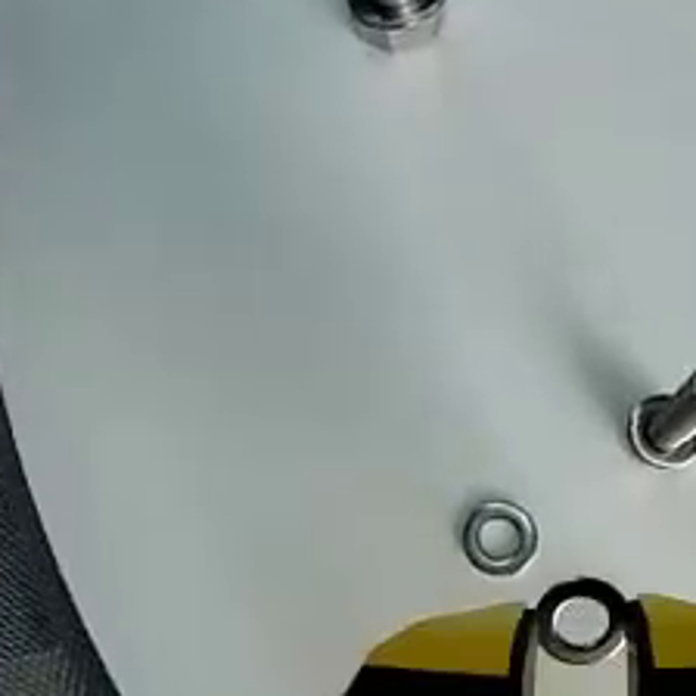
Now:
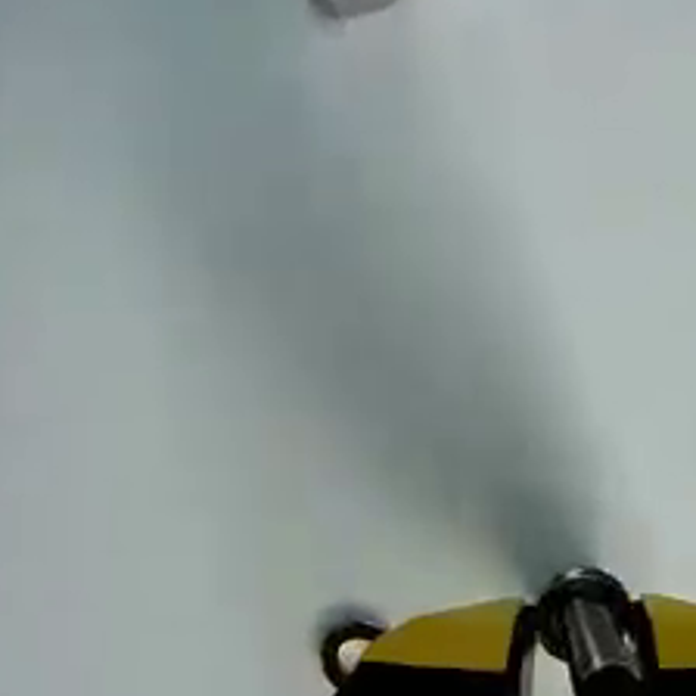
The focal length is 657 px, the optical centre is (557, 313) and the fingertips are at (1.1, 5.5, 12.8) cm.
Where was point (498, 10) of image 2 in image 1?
[518, 40]
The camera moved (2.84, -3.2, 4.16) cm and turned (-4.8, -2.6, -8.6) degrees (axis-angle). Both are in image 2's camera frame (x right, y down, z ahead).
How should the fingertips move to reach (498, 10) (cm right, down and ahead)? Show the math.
Match in image 1: (518, 40)
Lens distortion: noticeable, but triangulation still works here
Without the rotation = (518, 40) rotated by (4.8, 2.6, 8.6) degrees = (594, -27)
Disparity in x = 594 − 498 = 96 px
Pixels from centre = 594 − 557 = 37 px
Depth = (focal length × move right − pixels from centre × move ahead) ÷ disparity = (657 × 2.84 − 37 × 4.16) ÷ 96 = (1865.88 − 153.92) ÷ 96 = 1711.96 ÷ 96 = 17.8 cm
Right of the camera ≈ -1.7 cm
Down from the camera ≈ -8.9 cm
From the fingertips = (right, down, depth) − fingertips = (-1.7, -8.9, 17.8) − (1.1, 5.5, 12.8) = (-2.8, -14.4, 5.0) cm
Between the fingers? no
